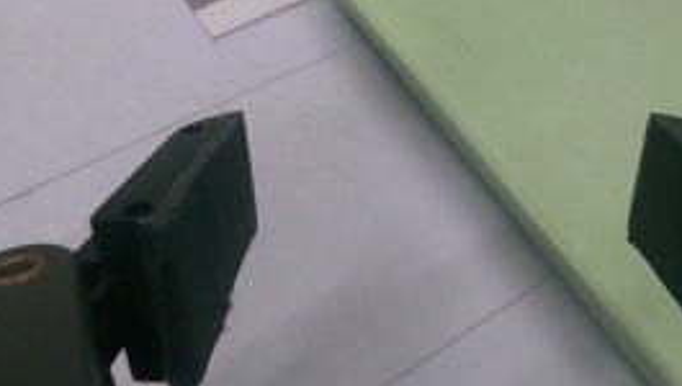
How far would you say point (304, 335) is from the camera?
133 millimetres

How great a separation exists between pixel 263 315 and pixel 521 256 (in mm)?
65

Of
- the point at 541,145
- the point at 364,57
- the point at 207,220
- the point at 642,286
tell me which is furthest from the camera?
the point at 364,57

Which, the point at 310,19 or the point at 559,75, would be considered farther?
the point at 310,19

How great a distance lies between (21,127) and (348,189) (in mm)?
96

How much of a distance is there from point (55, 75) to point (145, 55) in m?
0.026

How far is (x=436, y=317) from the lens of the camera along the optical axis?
0.432 ft

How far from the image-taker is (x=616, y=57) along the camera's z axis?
0.162m

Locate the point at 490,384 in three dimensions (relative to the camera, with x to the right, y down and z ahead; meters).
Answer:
(0.034, 0.044, 0.123)

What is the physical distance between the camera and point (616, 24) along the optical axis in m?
0.168

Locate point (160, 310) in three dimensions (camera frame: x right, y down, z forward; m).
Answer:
(-0.024, 0.016, 0.080)

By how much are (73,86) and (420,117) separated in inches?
4.08

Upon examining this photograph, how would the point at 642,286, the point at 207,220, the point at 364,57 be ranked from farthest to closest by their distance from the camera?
1. the point at 364,57
2. the point at 642,286
3. the point at 207,220

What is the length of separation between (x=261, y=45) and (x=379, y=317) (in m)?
0.095

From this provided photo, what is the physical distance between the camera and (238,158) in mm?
107

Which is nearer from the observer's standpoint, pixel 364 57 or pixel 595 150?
pixel 595 150

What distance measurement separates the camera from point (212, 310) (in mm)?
92

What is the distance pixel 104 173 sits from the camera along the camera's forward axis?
0.526ft

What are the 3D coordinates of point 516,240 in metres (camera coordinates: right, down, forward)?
(0.045, 0.012, 0.140)

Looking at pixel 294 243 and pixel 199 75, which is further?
pixel 199 75

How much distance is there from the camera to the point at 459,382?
4.88 inches

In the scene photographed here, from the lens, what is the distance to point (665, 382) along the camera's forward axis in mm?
109
